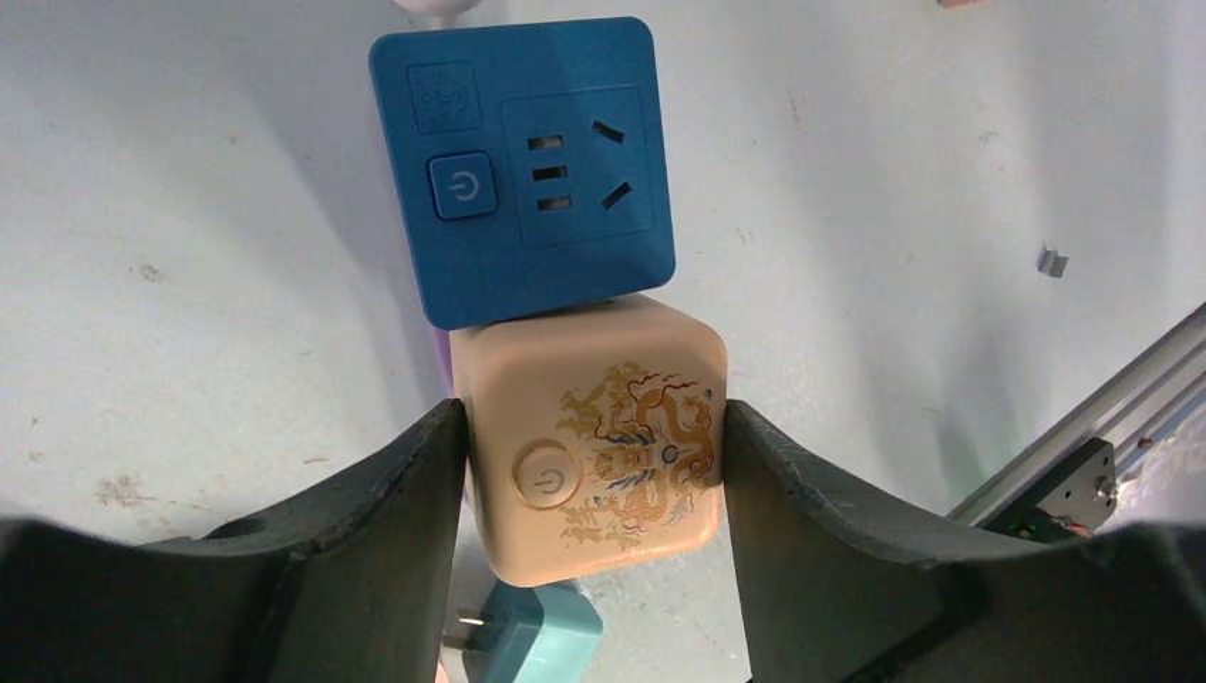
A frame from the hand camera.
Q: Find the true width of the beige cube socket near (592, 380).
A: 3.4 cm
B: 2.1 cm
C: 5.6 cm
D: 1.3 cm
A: C
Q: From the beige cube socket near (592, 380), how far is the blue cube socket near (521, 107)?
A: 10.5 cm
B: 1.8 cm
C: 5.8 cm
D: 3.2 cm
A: C
